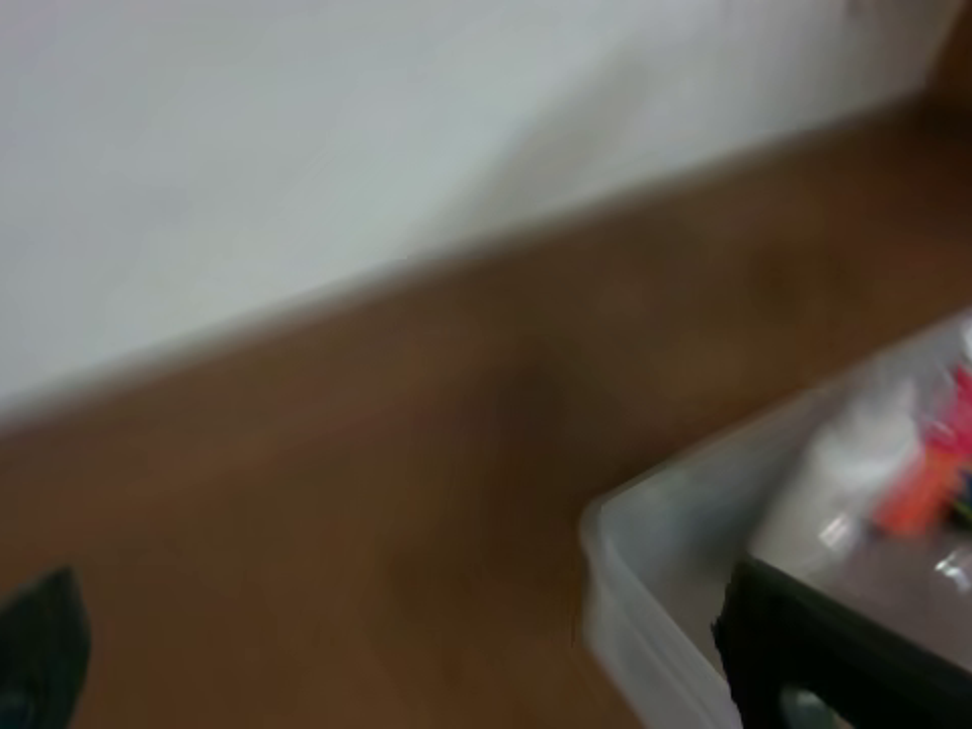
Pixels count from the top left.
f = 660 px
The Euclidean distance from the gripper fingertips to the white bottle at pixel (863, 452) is 29.7 centimetres.
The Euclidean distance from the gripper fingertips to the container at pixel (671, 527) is 29.2 centimetres.
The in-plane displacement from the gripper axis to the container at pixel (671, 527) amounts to 13.9 centimetres right and 15.7 centimetres down.
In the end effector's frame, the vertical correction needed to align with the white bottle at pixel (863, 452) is 9.7 centimetres down.
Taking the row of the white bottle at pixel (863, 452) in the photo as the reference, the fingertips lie below it.
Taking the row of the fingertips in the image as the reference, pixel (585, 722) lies below it.
